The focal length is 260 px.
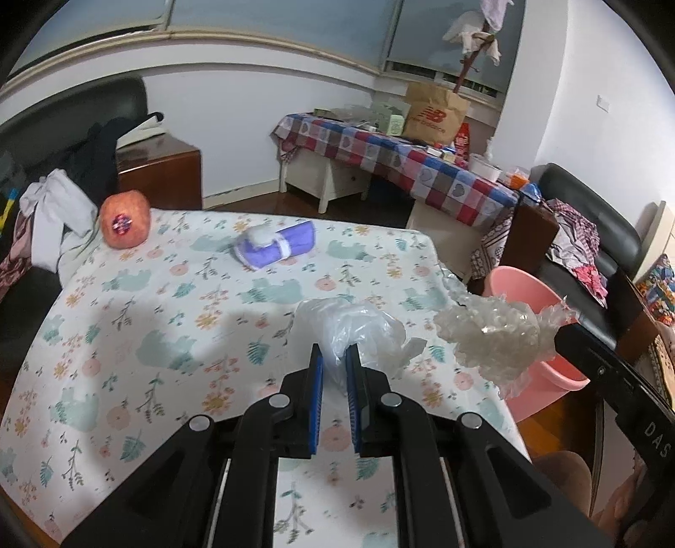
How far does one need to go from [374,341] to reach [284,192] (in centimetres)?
166.1

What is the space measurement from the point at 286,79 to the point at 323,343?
1581mm

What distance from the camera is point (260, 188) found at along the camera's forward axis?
1.510m

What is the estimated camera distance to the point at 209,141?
42.01 inches

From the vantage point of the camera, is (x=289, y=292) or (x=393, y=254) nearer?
(x=289, y=292)

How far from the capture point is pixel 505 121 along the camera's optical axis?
1033 millimetres

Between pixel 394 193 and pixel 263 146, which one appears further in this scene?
pixel 394 193

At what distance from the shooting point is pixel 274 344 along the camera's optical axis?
0.737 ft

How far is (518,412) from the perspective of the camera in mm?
250

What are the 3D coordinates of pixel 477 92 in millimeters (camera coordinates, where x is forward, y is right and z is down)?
(1151, 923, -1263)

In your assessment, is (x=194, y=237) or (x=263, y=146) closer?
(x=194, y=237)

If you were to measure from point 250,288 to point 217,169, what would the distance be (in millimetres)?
1268

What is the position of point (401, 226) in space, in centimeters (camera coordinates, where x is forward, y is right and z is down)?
(155.2, 40.6, -36.6)

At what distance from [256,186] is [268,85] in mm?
643

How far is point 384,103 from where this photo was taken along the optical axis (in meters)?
1.211

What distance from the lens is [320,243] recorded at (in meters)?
0.351

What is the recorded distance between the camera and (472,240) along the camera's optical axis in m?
0.993

